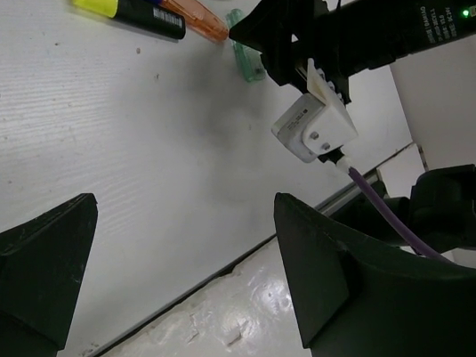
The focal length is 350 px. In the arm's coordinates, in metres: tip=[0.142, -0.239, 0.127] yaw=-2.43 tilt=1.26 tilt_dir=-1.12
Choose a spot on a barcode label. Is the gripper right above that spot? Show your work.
Barcode label: pixel (159, 14)
Going straight down, the gripper lands at: (78, 225)
Gap right in the picture ≈ 0.049 m
Gap up in the picture ≈ 0.185 m
Picture right, in the arm's axes = (cos(yaw), sin(yaw)) = (cos(-2.43), sin(-2.43)) = (-0.757, -0.653)
Picture up, in the arm's axes = (-sin(yaw), cos(yaw)) = (0.653, -0.757)
Move = gap right · picture right + gap up · picture up = 0.049 · (-0.757, -0.653) + 0.185 · (0.653, -0.757) = (0.084, -0.172) m
Goal = tip + move = (0.142, -0.239) + (0.084, -0.172) = (0.226, -0.411) m
Length of the move = √(0.084² + (-0.172)²) = 0.191 m
Lined up (within 0.02 m)? 0.191 ≥ 0.02, so no
